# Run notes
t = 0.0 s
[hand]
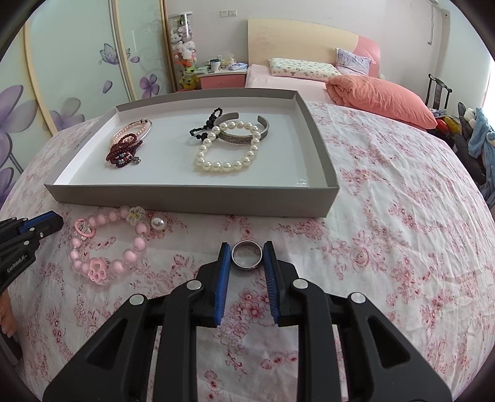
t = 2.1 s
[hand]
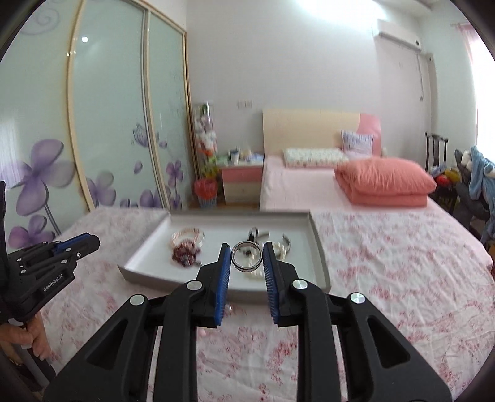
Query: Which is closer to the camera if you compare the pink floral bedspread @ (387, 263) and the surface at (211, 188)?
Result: Of the pink floral bedspread @ (387, 263) and the surface at (211, 188), the one in front from the camera's view is the pink floral bedspread @ (387, 263).
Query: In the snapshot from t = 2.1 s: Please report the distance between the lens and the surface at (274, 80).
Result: The camera is separated from the surface at (274, 80) by 1860 millimeters.
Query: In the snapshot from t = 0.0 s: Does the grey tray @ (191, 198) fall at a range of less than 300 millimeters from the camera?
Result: Yes
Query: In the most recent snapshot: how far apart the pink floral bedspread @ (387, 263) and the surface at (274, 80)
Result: The actual distance between the pink floral bedspread @ (387, 263) and the surface at (274, 80) is close to 2193 millimeters.
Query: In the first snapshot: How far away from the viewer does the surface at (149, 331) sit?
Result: The estimated depth of the surface at (149, 331) from the camera is 58 millimeters.
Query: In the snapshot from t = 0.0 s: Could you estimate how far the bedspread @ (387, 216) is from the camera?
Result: Seen from the camera, the bedspread @ (387, 216) lies at a depth of 142 millimeters.
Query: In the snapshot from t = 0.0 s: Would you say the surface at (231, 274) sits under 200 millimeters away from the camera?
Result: Yes
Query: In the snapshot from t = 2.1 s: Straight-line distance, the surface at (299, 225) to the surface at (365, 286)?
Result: A straight line from the surface at (299, 225) to the surface at (365, 286) would be 192 millimeters long.
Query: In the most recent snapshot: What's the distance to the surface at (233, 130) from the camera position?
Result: The picture puts the surface at (233, 130) at a depth of 2173 millimeters.
